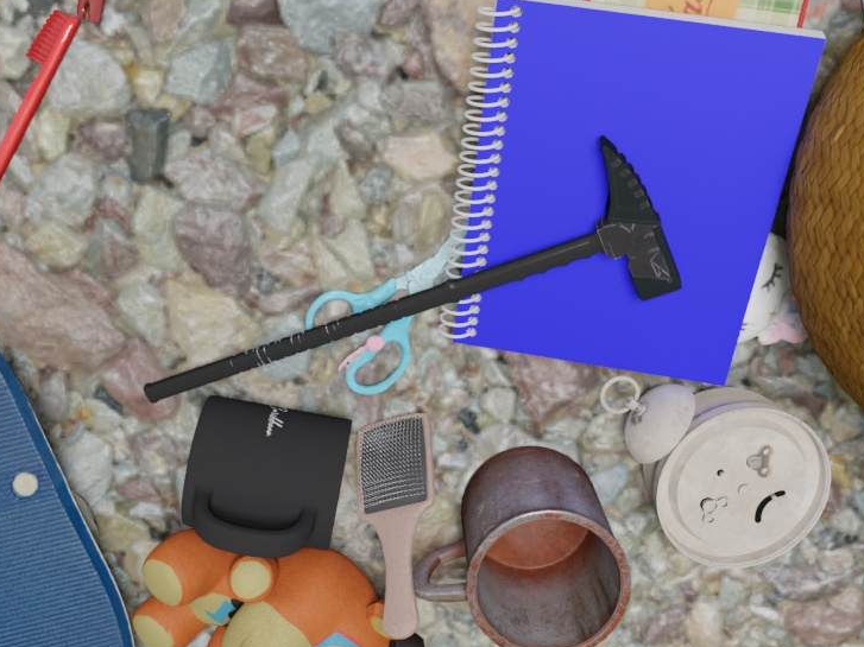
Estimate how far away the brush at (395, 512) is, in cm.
63.5
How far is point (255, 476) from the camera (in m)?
0.593
